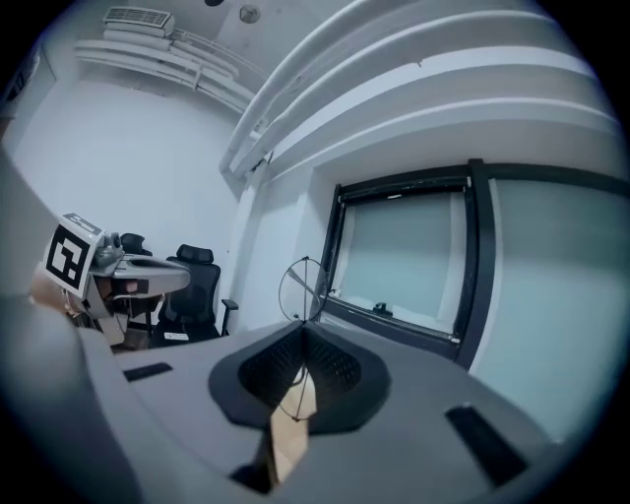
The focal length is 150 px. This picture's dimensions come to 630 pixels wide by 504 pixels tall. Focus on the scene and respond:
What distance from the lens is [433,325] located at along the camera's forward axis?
562mm

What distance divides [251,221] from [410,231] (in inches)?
53.77

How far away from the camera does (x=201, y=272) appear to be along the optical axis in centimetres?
119.8

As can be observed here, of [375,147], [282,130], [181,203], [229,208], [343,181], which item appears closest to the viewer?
[375,147]

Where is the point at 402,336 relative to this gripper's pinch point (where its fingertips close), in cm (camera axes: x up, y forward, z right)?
(-36.1, 49.1, 45.6)

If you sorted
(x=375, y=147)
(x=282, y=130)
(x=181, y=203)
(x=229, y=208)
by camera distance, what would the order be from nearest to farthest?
(x=375, y=147) < (x=282, y=130) < (x=181, y=203) < (x=229, y=208)

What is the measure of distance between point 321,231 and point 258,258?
628mm

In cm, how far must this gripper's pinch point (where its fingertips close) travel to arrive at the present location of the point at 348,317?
84.8

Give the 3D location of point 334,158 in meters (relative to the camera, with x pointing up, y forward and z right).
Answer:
(0.570, 0.825, 0.150)

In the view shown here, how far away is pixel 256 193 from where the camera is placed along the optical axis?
1.308m

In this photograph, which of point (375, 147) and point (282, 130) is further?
point (282, 130)

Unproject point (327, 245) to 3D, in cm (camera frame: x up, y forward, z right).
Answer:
(4.1, 105.7, 12.5)

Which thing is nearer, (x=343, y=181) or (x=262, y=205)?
(x=343, y=181)

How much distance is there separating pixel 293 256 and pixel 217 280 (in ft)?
2.991

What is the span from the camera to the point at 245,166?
1348mm

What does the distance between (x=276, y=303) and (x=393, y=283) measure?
728 millimetres

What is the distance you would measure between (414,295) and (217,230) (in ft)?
6.046

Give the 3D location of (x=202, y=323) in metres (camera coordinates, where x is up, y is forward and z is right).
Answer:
(-0.652, 1.094, -0.971)

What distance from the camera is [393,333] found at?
0.633 m

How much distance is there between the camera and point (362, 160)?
78.1 centimetres

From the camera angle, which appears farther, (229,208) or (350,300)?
(229,208)

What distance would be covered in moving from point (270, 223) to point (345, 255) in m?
0.698

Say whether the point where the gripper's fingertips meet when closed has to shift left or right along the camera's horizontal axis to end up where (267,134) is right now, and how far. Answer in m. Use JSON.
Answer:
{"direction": "left", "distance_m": 0.306}

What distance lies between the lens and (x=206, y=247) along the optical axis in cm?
141.7

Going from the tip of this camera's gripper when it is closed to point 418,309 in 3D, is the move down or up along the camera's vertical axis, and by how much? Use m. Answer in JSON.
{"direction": "down", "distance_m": 0.250}

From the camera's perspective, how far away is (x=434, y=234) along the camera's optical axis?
65.5 cm

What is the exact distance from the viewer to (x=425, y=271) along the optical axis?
2.162 feet
